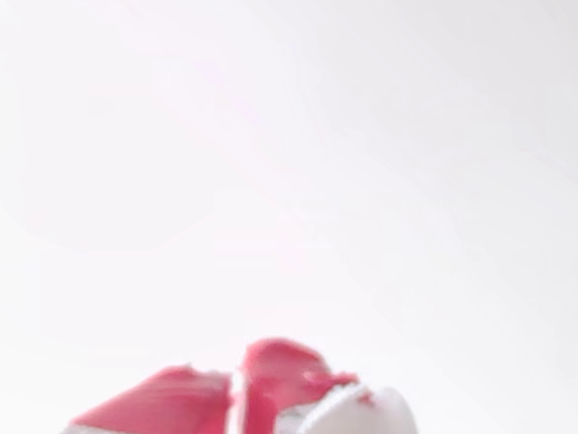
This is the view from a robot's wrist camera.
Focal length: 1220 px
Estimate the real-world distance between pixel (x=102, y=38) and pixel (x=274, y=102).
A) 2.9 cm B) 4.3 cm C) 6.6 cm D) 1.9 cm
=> C) 6.6 cm
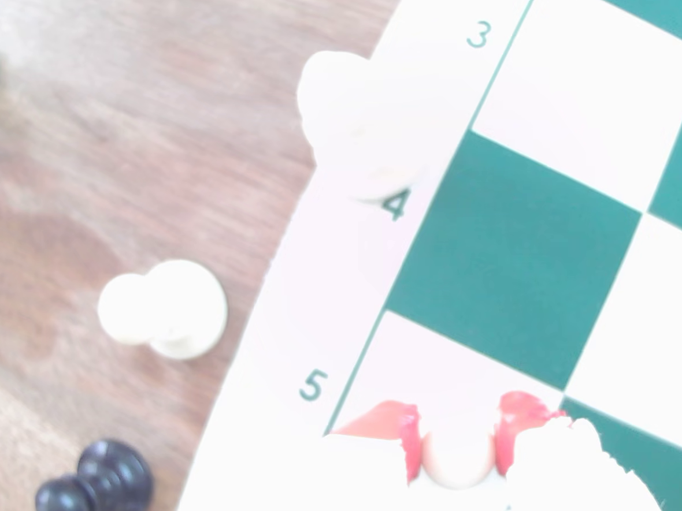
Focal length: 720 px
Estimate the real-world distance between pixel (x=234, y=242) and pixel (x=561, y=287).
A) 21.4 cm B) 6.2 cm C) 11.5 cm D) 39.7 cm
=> B) 6.2 cm
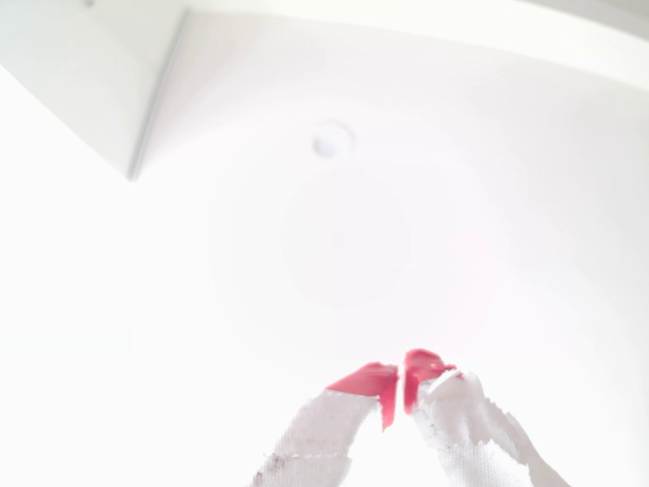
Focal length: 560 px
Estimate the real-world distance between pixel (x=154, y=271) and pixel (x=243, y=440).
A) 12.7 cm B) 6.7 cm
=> A) 12.7 cm
